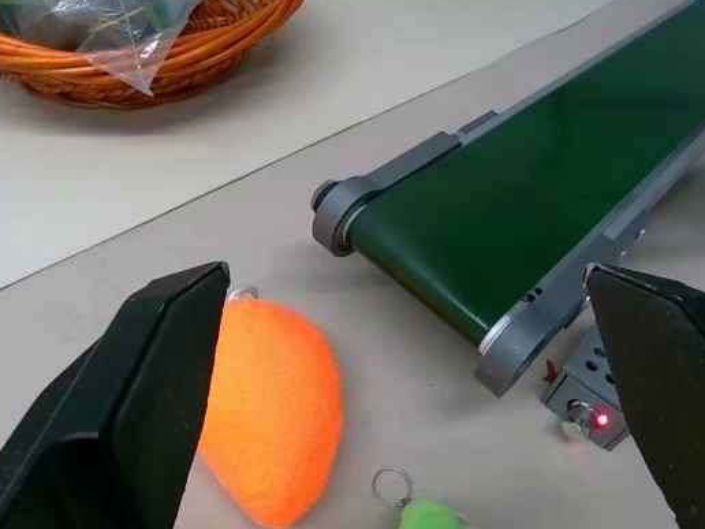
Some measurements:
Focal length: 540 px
how far away is pixel (499, 464) from the camera in this shot
(Unit: inches)
9.4 in
Tell me the distance from the viewpoint to pixel (52, 92). (Unit: inches)
13.7 in
how far between pixel (355, 126) and pixel (593, 431)
(Unit: inches)
10.1 in
Please tell me the depth of pixel (370, 320) as seen from the camera. (Unit: inches)
11.2 in
Pixel (355, 126): less than 9 in from camera?
no
please estimate depth for pixel (593, 431)
(Unit: inches)
9.6 in
Pixel (366, 101) or pixel (278, 291), farther from camera?
pixel (366, 101)
Tell me the distance between pixel (499, 464) and pixel (278, 291). (Unit: inches)
5.4 in
